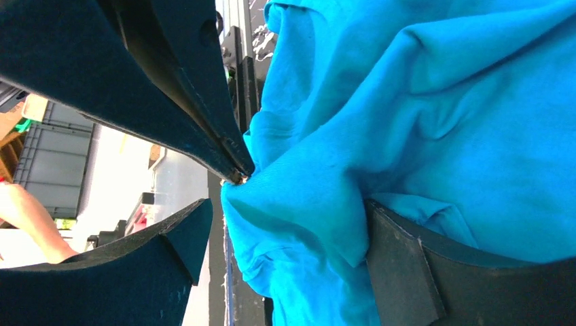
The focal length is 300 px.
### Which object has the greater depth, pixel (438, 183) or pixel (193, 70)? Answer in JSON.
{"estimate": "pixel (438, 183)"}

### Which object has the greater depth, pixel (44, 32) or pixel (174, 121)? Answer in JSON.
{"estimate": "pixel (174, 121)"}

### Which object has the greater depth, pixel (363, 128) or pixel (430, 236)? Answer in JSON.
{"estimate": "pixel (363, 128)"}

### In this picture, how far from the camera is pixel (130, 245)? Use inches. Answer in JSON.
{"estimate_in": 3.3}

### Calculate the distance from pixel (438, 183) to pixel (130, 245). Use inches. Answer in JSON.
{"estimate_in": 4.9}

